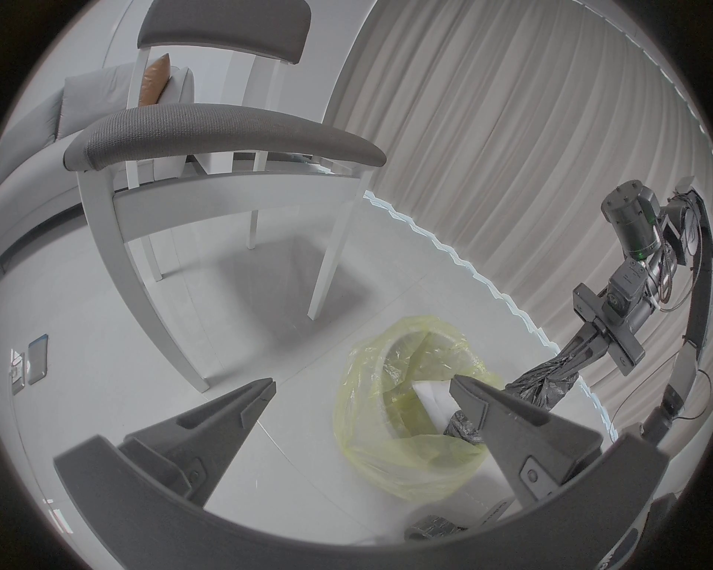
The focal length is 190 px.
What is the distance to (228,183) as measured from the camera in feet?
0.460

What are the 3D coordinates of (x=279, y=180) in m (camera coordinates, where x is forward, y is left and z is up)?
(0.181, 0.083, 0.113)

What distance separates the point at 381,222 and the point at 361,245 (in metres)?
0.454

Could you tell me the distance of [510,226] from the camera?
1.025 m

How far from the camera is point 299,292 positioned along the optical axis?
59.0cm

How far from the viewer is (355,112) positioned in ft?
4.548

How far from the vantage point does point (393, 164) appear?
1.397 meters

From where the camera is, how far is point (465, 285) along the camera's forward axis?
3.561 feet

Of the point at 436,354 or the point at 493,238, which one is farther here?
the point at 493,238

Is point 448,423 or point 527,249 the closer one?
point 448,423

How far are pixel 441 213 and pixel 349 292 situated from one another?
109.7 cm

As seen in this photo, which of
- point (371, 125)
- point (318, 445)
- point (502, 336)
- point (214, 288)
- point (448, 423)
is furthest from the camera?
point (371, 125)

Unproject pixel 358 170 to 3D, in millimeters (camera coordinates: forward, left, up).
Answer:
(277, -3, 183)

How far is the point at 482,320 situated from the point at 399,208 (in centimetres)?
108.3

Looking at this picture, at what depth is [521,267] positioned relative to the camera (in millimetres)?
1046

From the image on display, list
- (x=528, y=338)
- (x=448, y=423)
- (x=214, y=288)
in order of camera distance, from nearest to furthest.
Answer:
(x=448, y=423), (x=214, y=288), (x=528, y=338)

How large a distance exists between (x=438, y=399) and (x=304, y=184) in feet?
1.060

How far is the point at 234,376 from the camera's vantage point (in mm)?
352

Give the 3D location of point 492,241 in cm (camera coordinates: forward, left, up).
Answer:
(113.7, -93.2, 30.5)

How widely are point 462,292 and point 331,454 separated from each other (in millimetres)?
995

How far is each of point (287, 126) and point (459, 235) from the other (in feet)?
4.774

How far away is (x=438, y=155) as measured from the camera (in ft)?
3.903

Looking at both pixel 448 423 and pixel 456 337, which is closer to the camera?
pixel 448 423
